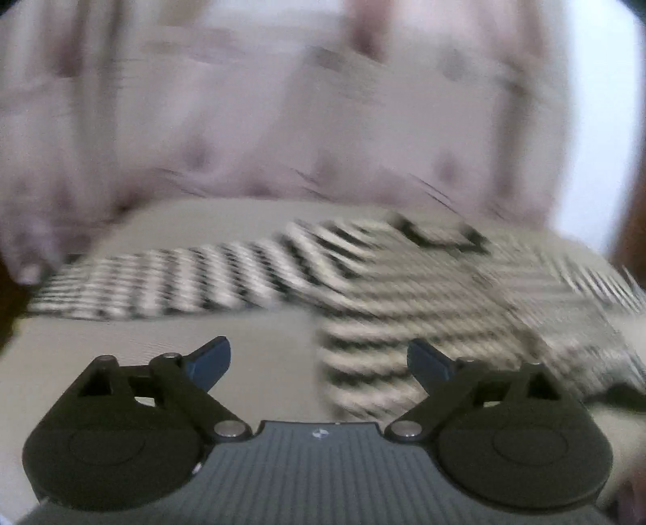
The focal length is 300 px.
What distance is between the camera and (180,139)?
0.497 m

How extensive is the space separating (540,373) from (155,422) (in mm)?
110

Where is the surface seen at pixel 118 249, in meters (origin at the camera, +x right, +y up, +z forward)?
(-0.303, 0.035, 0.374)

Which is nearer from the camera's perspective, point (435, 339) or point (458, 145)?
point (435, 339)

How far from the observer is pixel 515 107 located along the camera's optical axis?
471 mm

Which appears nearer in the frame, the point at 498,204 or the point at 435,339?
the point at 435,339

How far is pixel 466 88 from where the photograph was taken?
0.461 meters

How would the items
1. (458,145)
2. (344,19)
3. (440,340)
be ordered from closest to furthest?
1. (440,340)
2. (344,19)
3. (458,145)

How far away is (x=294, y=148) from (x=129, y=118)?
0.347 m

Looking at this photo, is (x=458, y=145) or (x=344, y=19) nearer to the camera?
(x=344, y=19)

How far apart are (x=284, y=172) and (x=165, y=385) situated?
533mm

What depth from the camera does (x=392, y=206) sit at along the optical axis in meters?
0.605

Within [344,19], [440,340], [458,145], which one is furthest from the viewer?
[458,145]

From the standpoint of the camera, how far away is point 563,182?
1.879ft

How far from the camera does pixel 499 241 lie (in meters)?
0.491

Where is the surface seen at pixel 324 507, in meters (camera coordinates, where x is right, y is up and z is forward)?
(0.001, -0.039, 0.039)

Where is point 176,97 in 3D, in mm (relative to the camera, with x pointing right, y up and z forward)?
(-277, 338, 454)

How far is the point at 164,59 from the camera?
0.398m

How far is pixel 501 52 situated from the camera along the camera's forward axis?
16.02 inches

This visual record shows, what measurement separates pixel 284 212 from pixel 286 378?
35.0 cm

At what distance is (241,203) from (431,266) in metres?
0.371

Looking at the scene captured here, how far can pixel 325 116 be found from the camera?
19.67 inches

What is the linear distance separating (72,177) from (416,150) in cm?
75.0
